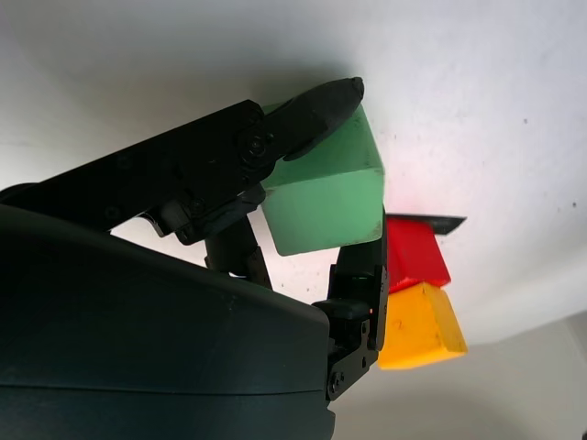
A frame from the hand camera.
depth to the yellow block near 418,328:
23.4 centimeters
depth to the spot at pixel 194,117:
16.2 centimeters
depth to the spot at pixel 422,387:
81.4 centimeters
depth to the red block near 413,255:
25.1 centimeters
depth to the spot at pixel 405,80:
16.0 centimeters
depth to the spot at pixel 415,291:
24.2 centimeters
